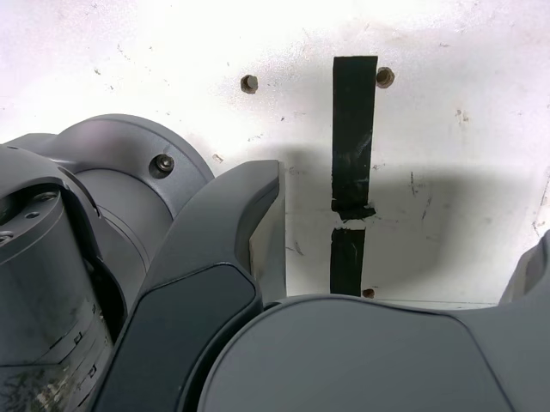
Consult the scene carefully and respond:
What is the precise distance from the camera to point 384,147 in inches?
6.64

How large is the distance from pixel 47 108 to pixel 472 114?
0.22 metres

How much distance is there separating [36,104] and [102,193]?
73 millimetres

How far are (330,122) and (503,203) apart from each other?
0.10 meters

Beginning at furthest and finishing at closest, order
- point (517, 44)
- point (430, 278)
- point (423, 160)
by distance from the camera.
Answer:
point (430, 278)
point (423, 160)
point (517, 44)

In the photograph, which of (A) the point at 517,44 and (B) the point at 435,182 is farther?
(B) the point at 435,182

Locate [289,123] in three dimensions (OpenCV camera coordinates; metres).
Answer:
(0.008, -0.042, 0.169)

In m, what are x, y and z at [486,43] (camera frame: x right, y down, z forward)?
(0.092, -0.070, 0.143)

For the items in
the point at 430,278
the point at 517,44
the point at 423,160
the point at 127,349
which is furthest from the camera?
the point at 430,278

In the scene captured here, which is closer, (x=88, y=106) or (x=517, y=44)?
(x=517, y=44)

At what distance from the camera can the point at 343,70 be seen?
153 mm

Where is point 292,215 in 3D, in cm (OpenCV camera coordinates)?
(1.2, 0.5, 19.3)

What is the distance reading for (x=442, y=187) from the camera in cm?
17.6

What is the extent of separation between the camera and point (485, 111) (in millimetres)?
156

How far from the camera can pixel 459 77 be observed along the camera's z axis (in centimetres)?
15.0

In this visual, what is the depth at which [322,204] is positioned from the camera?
18.8cm

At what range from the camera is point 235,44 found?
0.502 ft

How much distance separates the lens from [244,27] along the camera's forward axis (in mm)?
149

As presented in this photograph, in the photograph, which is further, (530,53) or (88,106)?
(88,106)

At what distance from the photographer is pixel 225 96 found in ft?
0.54

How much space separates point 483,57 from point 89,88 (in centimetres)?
18.8

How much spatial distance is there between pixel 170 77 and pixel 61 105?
65 mm

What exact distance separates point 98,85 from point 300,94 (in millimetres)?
103
